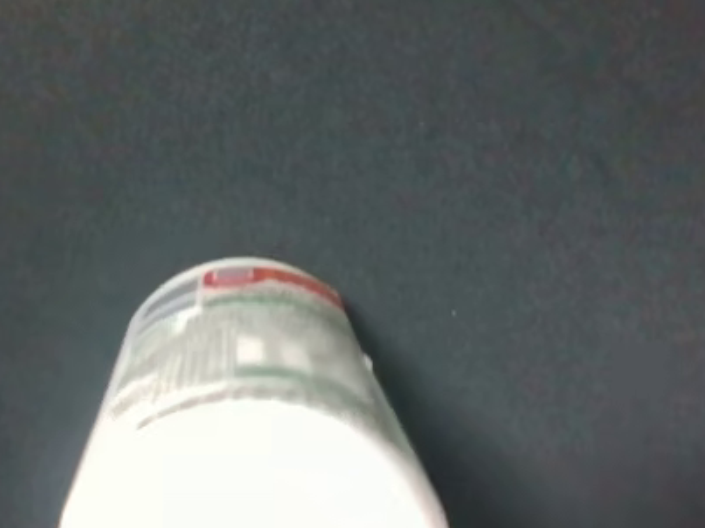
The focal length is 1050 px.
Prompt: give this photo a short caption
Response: a blurry white labeled container against a plain dark surface.

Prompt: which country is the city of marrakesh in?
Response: morocco

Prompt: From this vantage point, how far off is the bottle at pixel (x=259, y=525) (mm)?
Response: 122

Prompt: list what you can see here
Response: a white container with a printed label, and a dark surface.

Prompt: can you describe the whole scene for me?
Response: a white, rounded container pokes in from the bottom of the frame, left of center, with a label that has red, green and grey printing too blurry to read. the rest of the view is a plain dark grey surface, with a soft shadow to the right of the container.

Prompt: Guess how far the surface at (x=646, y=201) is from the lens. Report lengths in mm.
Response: 252

